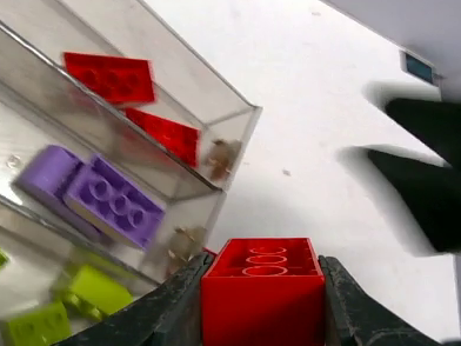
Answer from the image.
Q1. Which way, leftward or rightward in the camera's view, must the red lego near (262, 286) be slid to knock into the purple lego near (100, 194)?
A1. leftward

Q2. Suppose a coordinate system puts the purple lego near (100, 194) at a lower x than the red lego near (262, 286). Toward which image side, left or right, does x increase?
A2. right

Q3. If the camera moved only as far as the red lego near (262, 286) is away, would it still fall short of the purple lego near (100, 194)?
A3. yes

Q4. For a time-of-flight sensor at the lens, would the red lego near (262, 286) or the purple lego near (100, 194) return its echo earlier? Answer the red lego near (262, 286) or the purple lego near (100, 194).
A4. the red lego

